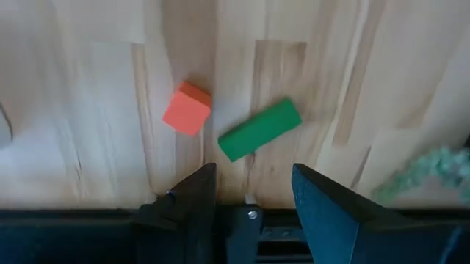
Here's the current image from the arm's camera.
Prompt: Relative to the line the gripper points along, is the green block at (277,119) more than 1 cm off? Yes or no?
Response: yes

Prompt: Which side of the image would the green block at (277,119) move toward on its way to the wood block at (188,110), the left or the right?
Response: left

